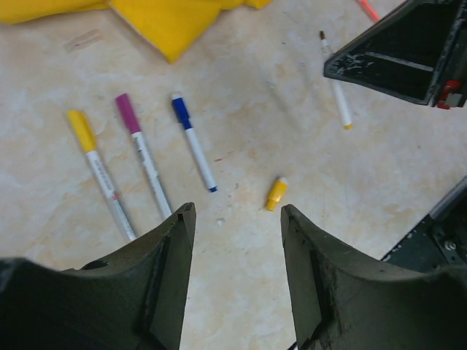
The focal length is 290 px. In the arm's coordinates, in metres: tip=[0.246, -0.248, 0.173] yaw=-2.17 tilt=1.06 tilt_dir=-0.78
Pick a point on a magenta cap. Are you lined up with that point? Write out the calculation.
Magenta cap: pixel (124, 103)
Going straight down, the gripper lands at: (196, 217)
Offset right in the picture ≈ -0.076 m
Offset up in the picture ≈ 0.109 m
Picture right, in the arm's axes = (cos(yaw), sin(yaw)) = (cos(-2.17), sin(-2.17)) = (-0.564, -0.826)
Picture up, in the arm's axes = (-sin(yaw), cos(yaw)) = (0.826, -0.564)
Move = offset right × picture right + offset up × picture up = -0.076 × (-0.564, -0.826) + 0.109 × (0.826, -0.564) = (0.133, 0.001) m
Goal = tip + move = (0.246, -0.248) + (0.133, 0.001) = (0.379, -0.247) m
Length of the move = √(0.133² + 0.001²) = 0.133 m
Lined up (within 0.02 m)? 0.133 ≥ 0.02, so no
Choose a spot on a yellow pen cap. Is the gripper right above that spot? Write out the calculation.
Yellow pen cap: pixel (278, 191)
Going straight down, the gripper lands at: (196, 217)
Offset right in the picture ≈ 0.090 m
Offset up in the picture ≈ 0.028 m
Picture right, in the arm's axes = (cos(yaw), sin(yaw)) = (cos(-2.17), sin(-2.17)) = (-0.564, -0.826)
Picture up, in the arm's axes = (-sin(yaw), cos(yaw)) = (0.826, -0.564)
Move = offset right × picture right + offset up × picture up = 0.090 × (-0.564, -0.826) + 0.028 × (0.826, -0.564) = (-0.028, -0.090) m
Goal = tip + move = (0.246, -0.248) + (-0.028, -0.090) = (0.218, -0.338) m
Length of the move = √((-0.028)² + (-0.090)²) = 0.094 m
Lined up (within 0.02 m)? 0.094 ≥ 0.02, so no
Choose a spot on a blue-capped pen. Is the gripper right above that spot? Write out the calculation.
Blue-capped pen: pixel (180, 109)
Going straight down, the gripper lands at: (196, 217)
Offset right in the picture ≈ -0.022 m
Offset up in the picture ≈ 0.108 m
Picture right, in the arm's axes = (cos(yaw), sin(yaw)) = (cos(-2.17), sin(-2.17)) = (-0.564, -0.826)
Picture up, in the arm's axes = (-sin(yaw), cos(yaw)) = (0.826, -0.564)
Move = offset right × picture right + offset up × picture up = -0.022 × (-0.564, -0.826) + 0.108 × (0.826, -0.564) = (0.102, -0.043) m
Goal = tip + move = (0.246, -0.248) + (0.102, -0.043) = (0.348, -0.291) m
Length of the move = √(0.102² + (-0.043)²) = 0.111 m
Lined up (within 0.02 m)? 0.111 ≥ 0.02, so no
